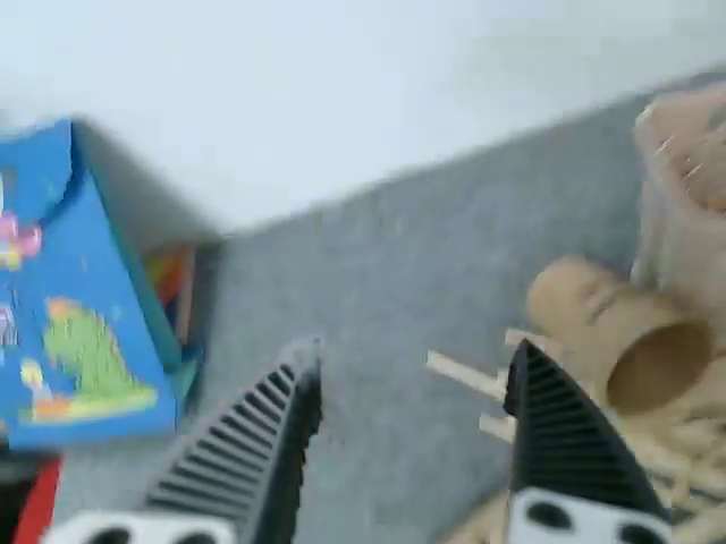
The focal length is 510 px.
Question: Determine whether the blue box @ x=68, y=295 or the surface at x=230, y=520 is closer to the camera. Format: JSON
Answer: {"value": "surface at x=230, y=520"}

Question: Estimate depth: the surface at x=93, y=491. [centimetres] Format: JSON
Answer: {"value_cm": 46.0}

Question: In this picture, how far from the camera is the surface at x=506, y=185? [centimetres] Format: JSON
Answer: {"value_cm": 43.7}

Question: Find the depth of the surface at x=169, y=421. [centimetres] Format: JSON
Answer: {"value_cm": 43.0}

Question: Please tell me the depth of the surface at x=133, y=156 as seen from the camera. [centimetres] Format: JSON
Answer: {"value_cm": 44.4}

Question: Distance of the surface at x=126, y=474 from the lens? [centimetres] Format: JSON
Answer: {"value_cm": 45.4}

